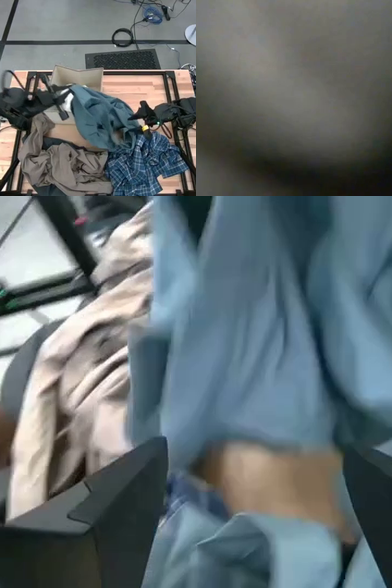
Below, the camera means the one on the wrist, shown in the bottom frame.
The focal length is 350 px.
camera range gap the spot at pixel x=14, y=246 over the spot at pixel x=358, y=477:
301 centimeters
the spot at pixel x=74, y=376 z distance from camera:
42 centimeters
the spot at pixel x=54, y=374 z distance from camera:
42 centimeters
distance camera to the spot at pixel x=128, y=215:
61 centimeters
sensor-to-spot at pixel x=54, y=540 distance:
5 centimeters
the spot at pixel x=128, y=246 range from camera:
51 centimeters
